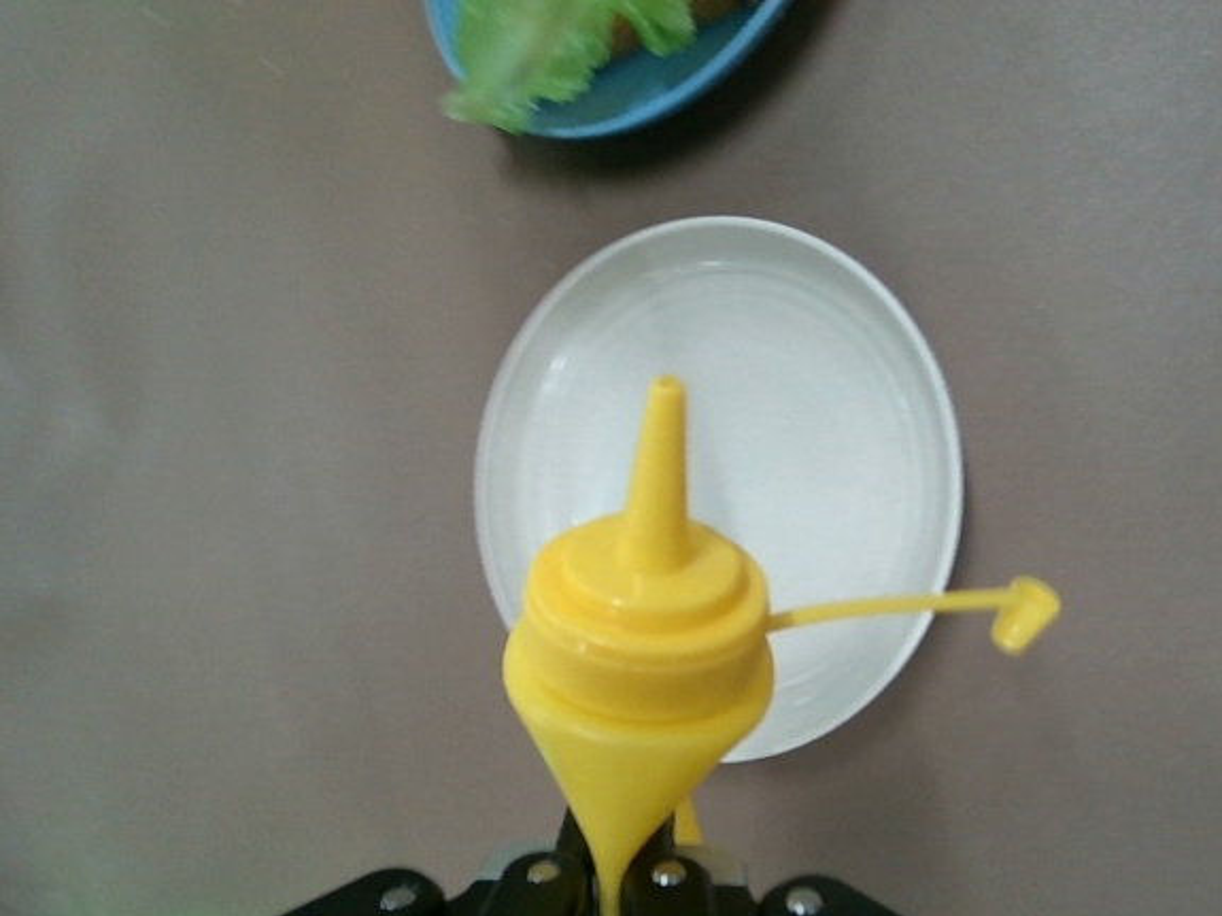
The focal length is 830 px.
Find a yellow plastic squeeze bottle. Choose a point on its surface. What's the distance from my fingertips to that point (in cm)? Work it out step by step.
Where the fingertips would meet: at (631, 812), depth ~ 16.4 cm
Yellow plastic squeeze bottle: at (640, 668), depth ~ 12.1 cm
Ahead = object depth - fingertip depth = 12.1 - 16.4 = -4.3 cm
Right of the fingertips ~ 0.4 cm
Down from the fingertips ~ -3.7 cm
Distance = sqrt(ahead**2 + right**2 + down**2) = sqrt((-4.3)**2 + 0.4**2 + (-3.7)**2) = 5.7 cm
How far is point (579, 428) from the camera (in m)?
0.356
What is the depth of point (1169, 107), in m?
0.255
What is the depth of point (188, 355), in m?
0.523
